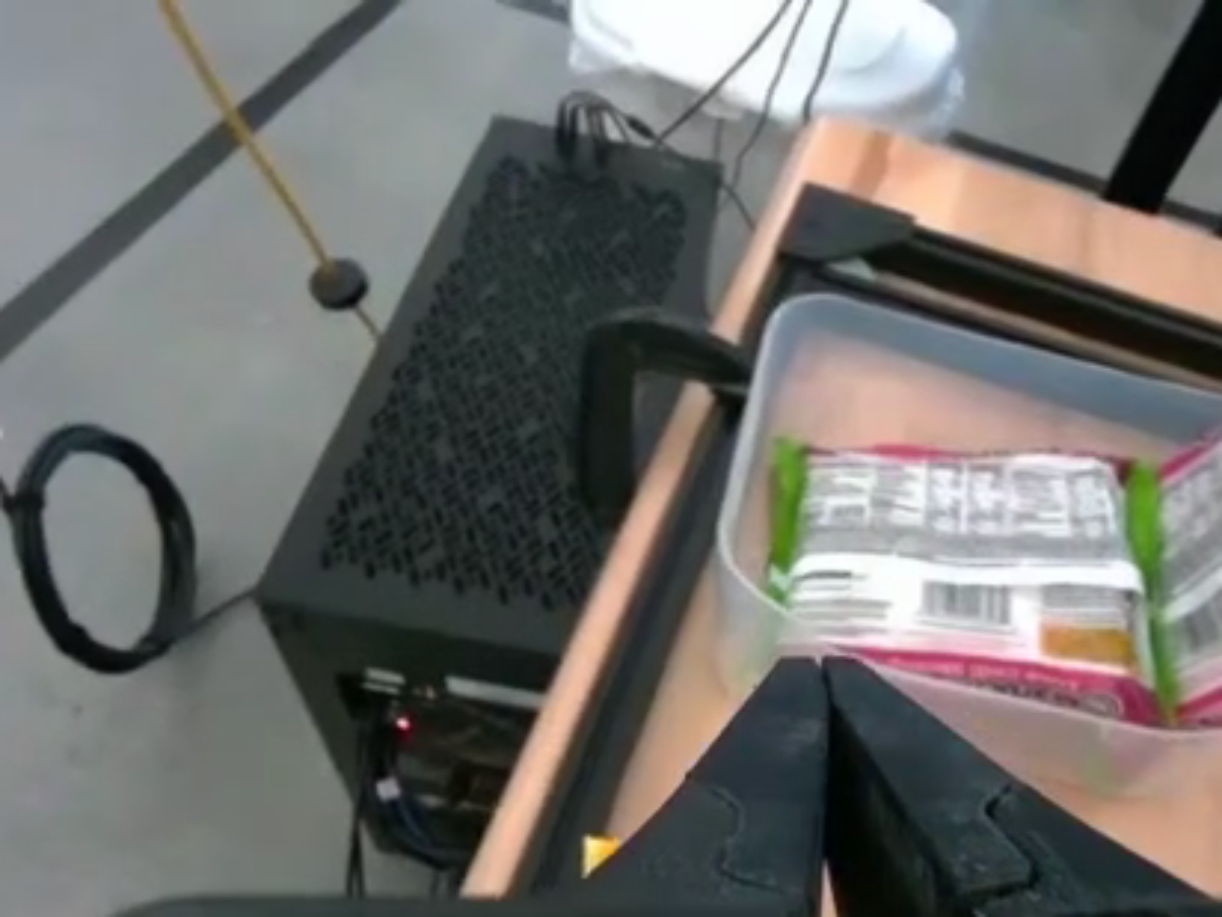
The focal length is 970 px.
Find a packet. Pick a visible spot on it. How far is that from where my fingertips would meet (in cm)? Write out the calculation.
Where the fingertips would meet: at (829, 713), depth ≈ 11.0 cm
Packet: at (953, 562), depth ≈ 34.1 cm
Forward = object depth − fingertip depth = 34.1 − 11.0 = 23.1 cm
Right of the fingertips ≈ 6.6 cm
Down from the fingertips ≈ -1.3 cm
Total distance = √(forward² + right² + down²) = √(23.1² + 6.6² + (-1.3)²) = 24.1 cm
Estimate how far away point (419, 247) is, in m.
1.657
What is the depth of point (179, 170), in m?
1.669
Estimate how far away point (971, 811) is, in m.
0.069
